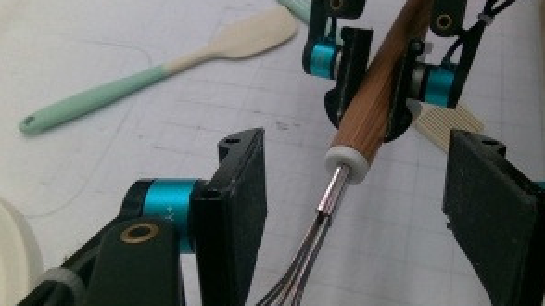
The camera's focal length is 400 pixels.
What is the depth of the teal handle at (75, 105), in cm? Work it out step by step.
True size: about 10.2 cm
Opposite edges: (19, 129), (162, 71)
Size in pixels = sqrt((162 - 19)^2 + (129 - 71)^2) = 154 px
Distance from the camera = focal length * true size / size in pixels = 400 * 10.2 / 154 = 26.5 cm
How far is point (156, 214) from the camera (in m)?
0.077
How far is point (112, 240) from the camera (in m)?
0.064
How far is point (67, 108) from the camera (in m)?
0.276
